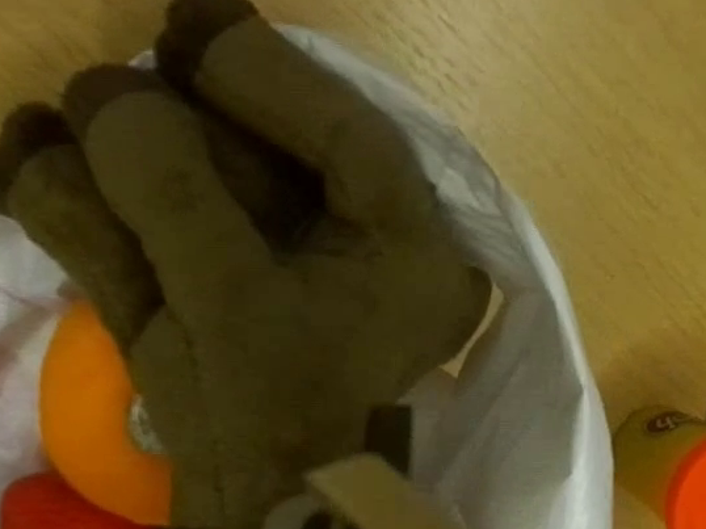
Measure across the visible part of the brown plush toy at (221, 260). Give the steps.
Physical size ≈ 8.3 cm
Edges: (116, 338), (400, 131)
Size in the image = √((400 − 116)² + (338 − 131)²) = 351 px
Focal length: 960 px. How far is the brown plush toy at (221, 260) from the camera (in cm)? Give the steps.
Depth = focal length × physical size ÷ size in the image = 960 × 8.3 ÷ 351 = 22.7 cm
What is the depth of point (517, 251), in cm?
24.6
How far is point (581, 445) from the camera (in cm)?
23.6
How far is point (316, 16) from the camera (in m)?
0.303
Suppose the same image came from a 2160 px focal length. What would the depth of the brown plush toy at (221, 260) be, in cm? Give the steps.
Depth = focal length × physical size ÷ size in the image = 2160 × 8.3 ÷ 351 = 51.1 cm
